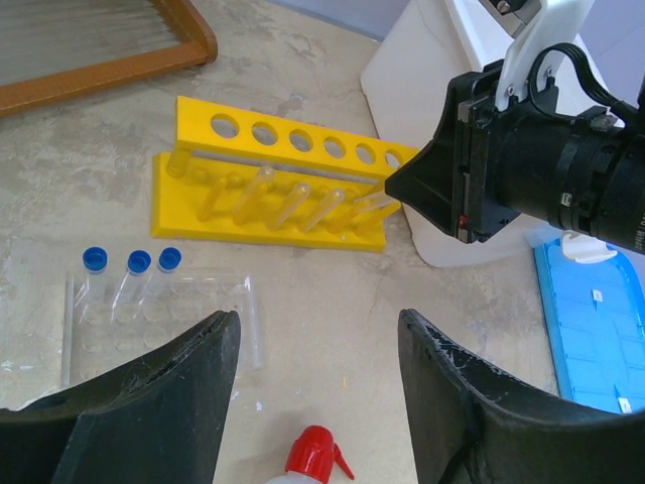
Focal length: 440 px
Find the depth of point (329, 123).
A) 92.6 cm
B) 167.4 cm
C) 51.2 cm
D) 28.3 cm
C
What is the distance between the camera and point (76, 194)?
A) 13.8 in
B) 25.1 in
A
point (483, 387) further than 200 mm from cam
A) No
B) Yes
A
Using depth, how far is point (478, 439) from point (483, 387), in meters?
0.017 m.
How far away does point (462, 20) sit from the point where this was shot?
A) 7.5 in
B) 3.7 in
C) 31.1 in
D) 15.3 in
D
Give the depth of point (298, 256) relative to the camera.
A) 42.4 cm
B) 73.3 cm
A
